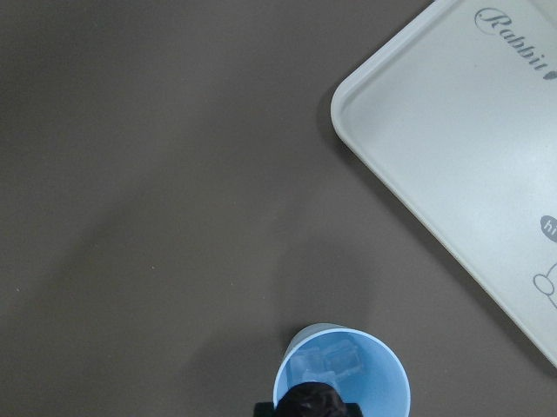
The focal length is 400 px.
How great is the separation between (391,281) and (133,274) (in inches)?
7.86

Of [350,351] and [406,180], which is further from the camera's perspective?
[406,180]

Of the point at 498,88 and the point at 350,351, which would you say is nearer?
the point at 350,351

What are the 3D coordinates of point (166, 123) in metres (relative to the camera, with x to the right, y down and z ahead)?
(-0.091, -0.070, 0.327)

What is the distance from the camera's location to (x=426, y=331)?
12.31 inches

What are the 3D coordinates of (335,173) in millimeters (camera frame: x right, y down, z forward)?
(46, -30, 326)

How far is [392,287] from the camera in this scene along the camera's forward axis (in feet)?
1.037

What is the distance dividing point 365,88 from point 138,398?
300mm

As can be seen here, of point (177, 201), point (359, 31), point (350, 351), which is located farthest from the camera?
point (359, 31)

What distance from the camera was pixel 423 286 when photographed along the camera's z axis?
0.317m

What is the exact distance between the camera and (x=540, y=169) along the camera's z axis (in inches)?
13.00

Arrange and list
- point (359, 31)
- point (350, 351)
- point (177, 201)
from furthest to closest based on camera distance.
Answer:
point (359, 31)
point (177, 201)
point (350, 351)

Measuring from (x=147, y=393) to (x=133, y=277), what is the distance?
86 mm

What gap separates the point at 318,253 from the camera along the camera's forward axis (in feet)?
1.042

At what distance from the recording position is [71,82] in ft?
1.079

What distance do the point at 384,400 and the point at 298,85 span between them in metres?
0.241

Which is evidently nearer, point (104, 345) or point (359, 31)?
point (104, 345)

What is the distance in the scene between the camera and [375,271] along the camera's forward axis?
1.040 feet

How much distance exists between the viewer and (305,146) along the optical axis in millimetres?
328

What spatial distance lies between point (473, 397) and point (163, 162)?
30.2 cm

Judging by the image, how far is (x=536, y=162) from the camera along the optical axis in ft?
1.085

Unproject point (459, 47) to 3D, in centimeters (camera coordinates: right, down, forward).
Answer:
(15.3, -13.8, 34.1)

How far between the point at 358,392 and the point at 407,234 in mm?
124
